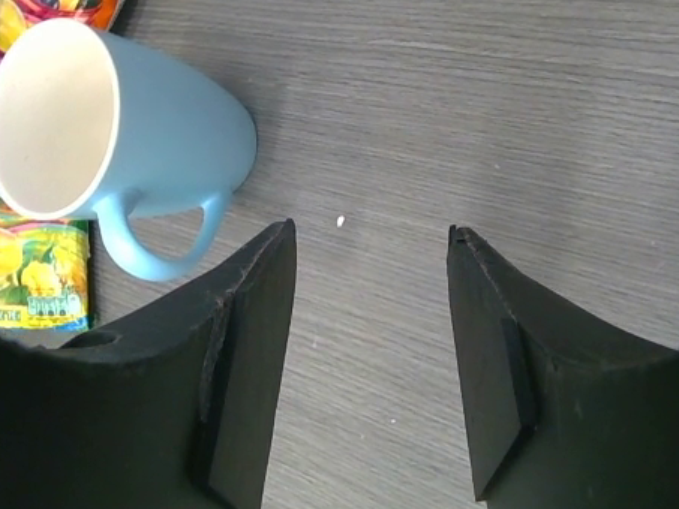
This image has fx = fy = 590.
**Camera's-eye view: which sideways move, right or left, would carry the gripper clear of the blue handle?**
Right

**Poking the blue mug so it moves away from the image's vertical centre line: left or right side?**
Right

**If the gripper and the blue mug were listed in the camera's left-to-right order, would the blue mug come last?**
No

